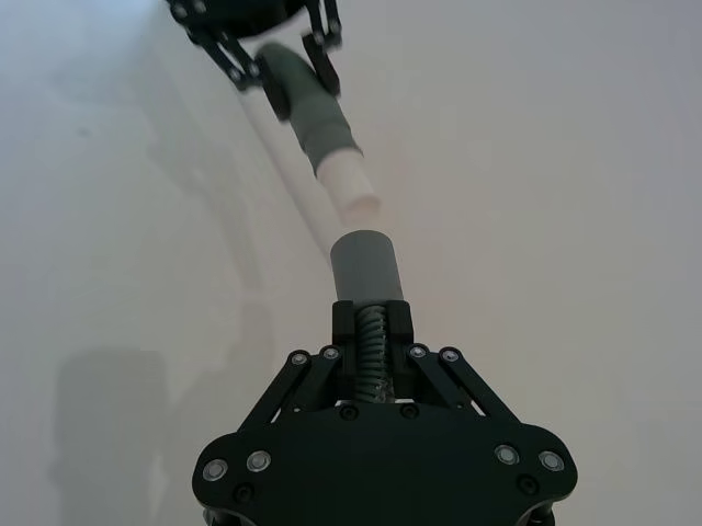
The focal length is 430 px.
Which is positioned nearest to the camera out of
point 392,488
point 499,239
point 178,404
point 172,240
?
point 392,488

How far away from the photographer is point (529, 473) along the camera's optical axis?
0.100 m

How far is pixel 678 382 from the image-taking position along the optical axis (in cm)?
33.2

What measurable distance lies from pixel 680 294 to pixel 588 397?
4.75 inches

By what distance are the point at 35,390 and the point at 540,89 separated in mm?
481

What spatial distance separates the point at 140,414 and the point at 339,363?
0.139 m

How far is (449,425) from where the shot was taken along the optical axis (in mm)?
111

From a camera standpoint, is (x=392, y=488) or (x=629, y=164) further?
(x=629, y=164)

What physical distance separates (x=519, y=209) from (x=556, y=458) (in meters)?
0.317

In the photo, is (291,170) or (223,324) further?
(291,170)

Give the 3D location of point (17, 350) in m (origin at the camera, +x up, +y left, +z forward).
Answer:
(-0.043, 0.164, 0.208)

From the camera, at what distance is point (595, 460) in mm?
329

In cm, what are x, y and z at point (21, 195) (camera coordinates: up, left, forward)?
(4.1, 19.9, 25.6)

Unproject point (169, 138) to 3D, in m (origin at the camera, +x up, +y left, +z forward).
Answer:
(0.108, 0.159, 0.371)

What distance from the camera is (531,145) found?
1.355 ft

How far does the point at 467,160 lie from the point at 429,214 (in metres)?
0.064

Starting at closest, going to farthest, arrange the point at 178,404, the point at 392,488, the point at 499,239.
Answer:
the point at 392,488
the point at 178,404
the point at 499,239

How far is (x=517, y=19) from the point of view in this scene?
1.531ft

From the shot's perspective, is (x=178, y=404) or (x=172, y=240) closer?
(x=178, y=404)

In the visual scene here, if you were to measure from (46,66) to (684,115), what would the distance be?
1.845 feet

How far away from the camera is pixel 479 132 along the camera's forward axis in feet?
1.398

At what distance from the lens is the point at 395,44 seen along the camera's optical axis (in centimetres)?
47.2

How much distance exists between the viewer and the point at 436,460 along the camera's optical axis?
101mm
